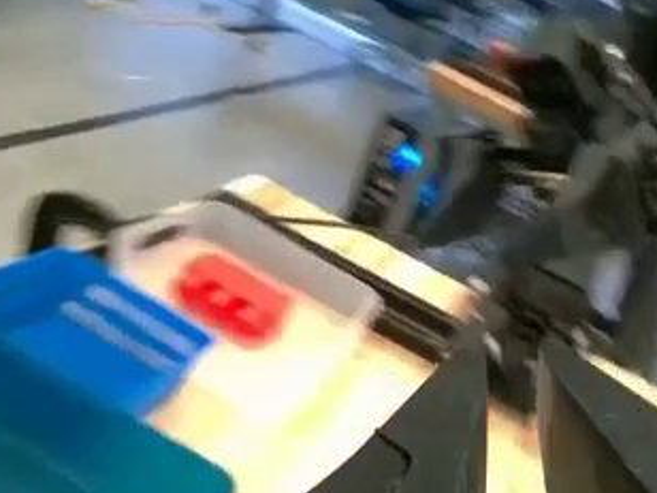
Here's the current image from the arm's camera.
**how far away is the spot at pixel (481,235) from the camera in this shot**
0.41 m

**depth from camera for the spot at pixel (94,176)**
2.62 m

**i need the depth for the spot at pixel (7,165)**
2.50 m

**Could you check if the spot at pixel (581,178) is closer to the camera than 0.15 m? True or false?**
false

**Compare the spot at pixel (647,276) with the spot at pixel (47,43): which one is closer to the camera?**
the spot at pixel (647,276)

